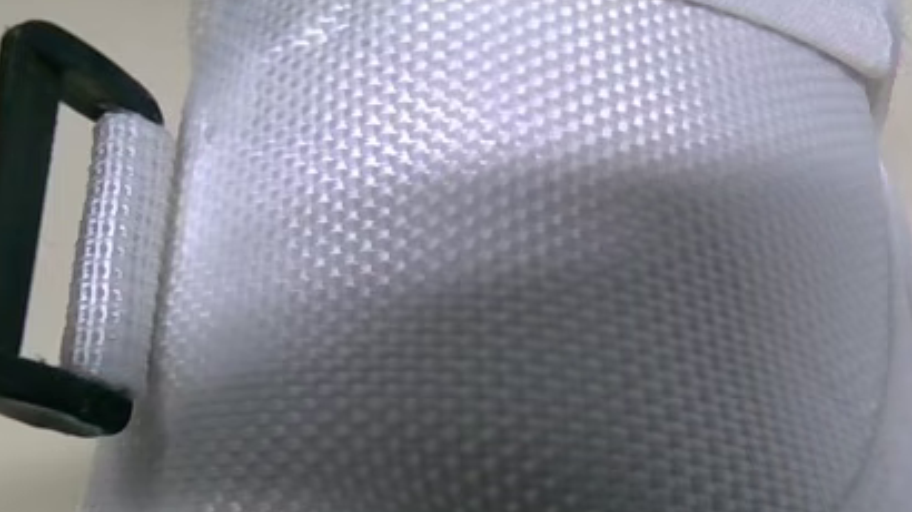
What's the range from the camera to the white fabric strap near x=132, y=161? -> 6.9 cm
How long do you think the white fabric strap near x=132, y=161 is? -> 2.2 cm
